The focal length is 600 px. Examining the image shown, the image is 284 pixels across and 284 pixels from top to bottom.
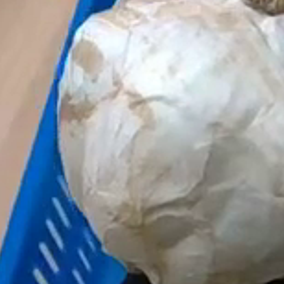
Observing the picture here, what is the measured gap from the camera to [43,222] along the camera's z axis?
0.145 metres

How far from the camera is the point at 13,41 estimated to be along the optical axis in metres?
0.265

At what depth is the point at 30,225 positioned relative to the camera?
0.450 ft

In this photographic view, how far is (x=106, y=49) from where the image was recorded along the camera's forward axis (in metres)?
0.069

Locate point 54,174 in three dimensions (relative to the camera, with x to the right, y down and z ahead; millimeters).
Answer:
(-22, 8, 153)

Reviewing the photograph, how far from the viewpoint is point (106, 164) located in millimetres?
65

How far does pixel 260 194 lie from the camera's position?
0.187 ft

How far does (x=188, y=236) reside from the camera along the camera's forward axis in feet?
0.201

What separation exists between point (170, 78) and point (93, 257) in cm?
12.6

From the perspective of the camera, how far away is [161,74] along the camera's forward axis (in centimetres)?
6.1

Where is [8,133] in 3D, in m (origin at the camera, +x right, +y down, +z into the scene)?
(-0.051, -0.003, 0.231)

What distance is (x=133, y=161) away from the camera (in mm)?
61

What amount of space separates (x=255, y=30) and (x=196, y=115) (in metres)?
0.011

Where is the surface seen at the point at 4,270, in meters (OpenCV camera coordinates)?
(-0.030, 0.028, 0.129)
